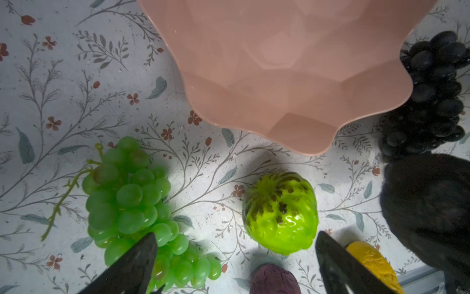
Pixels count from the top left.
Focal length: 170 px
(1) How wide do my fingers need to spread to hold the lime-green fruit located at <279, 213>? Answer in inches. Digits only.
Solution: 2.7
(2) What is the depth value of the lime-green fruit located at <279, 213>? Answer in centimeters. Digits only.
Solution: 13.8
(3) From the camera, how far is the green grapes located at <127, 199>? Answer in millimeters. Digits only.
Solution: 127
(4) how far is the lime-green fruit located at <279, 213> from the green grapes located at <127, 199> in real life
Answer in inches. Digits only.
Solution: 4.8
